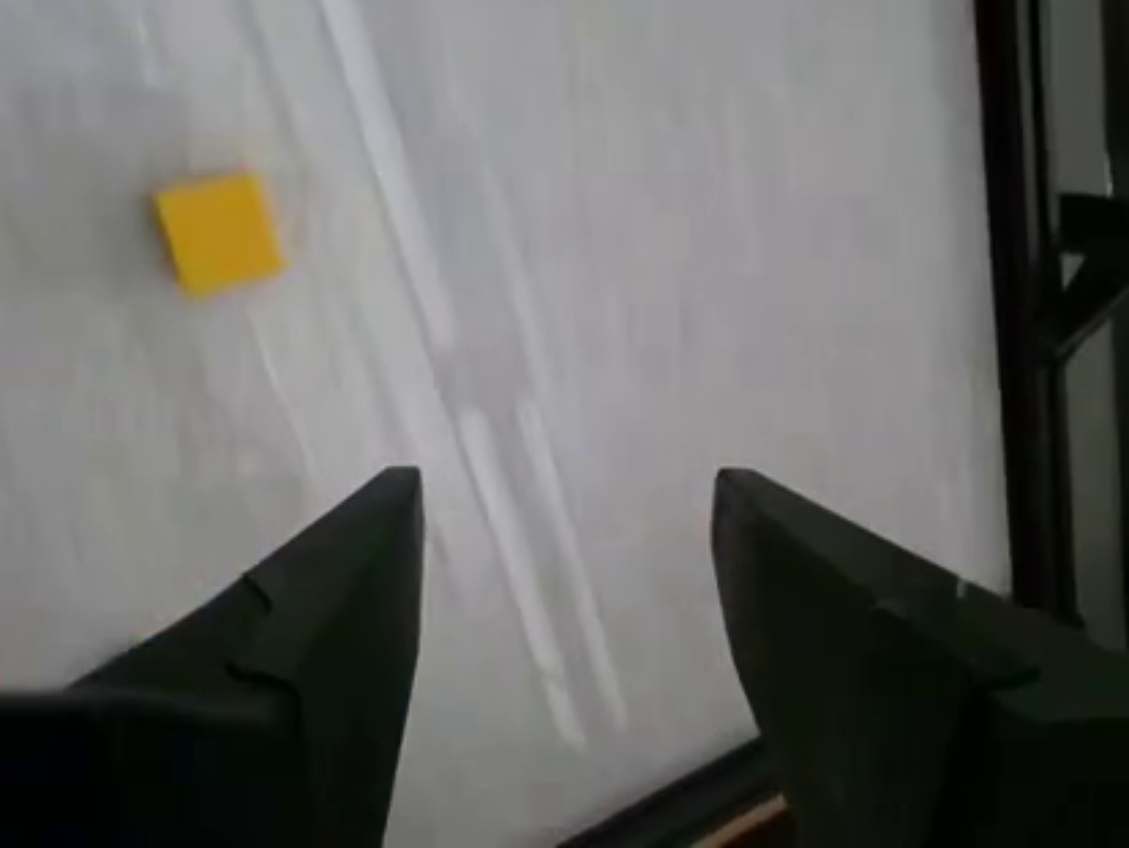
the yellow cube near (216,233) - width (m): 0.033
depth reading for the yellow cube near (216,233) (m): 0.259
